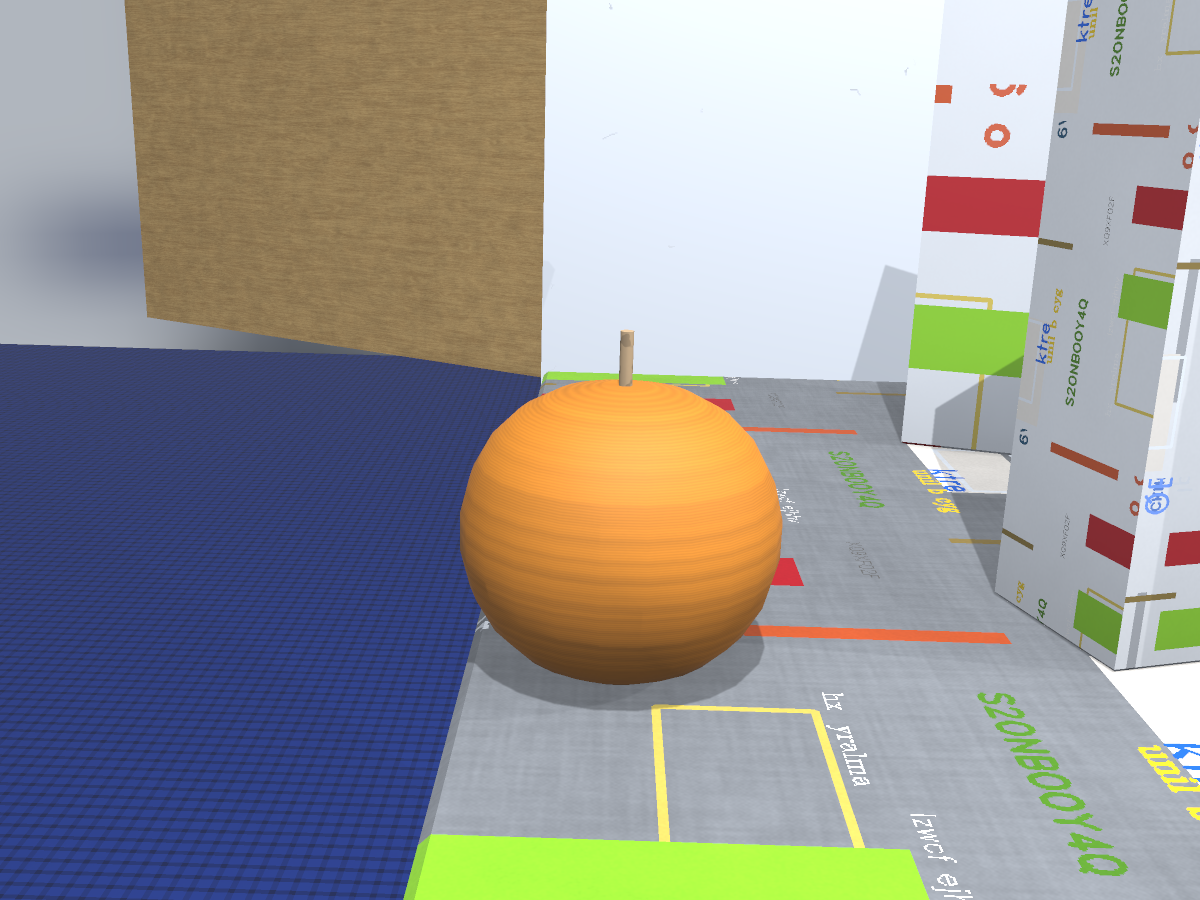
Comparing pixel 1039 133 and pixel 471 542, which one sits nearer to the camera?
pixel 471 542

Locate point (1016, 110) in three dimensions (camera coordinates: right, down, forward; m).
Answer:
(0.126, -0.103, 0.372)

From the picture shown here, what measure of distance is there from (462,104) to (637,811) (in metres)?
4.369

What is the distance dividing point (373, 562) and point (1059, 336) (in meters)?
2.446

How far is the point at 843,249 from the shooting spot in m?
0.649

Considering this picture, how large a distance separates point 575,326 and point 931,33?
0.235m

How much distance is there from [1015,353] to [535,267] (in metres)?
4.015

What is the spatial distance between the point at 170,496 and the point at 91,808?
55.66 inches

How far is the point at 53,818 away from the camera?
1664mm

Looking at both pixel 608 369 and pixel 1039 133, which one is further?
pixel 608 369

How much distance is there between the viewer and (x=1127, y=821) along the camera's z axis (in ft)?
0.631

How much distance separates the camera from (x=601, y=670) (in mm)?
215

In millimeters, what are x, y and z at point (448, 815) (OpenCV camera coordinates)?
(-23, 56, 189)

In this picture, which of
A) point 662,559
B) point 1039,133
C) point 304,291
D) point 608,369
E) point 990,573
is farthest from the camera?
point 304,291

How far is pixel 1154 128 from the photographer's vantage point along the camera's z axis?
22.6 cm

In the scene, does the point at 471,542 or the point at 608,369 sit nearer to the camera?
the point at 471,542

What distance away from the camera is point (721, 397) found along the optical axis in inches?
18.40

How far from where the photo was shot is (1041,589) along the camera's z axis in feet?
0.869

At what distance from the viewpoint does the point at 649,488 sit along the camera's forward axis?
20.5 centimetres

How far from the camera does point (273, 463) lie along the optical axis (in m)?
3.300

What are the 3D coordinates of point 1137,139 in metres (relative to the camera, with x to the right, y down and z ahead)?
(0.101, -0.058, 0.230)

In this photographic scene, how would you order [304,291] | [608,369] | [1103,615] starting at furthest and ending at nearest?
1. [304,291]
2. [608,369]
3. [1103,615]
